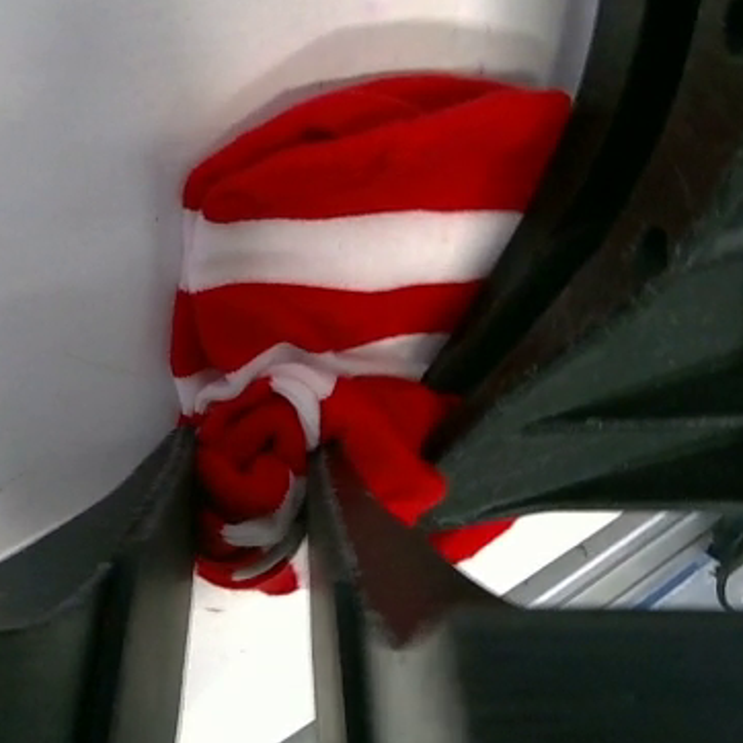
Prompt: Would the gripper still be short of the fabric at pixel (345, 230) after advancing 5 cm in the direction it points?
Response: Nope.

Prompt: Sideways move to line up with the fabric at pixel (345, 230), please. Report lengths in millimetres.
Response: 16 mm right.

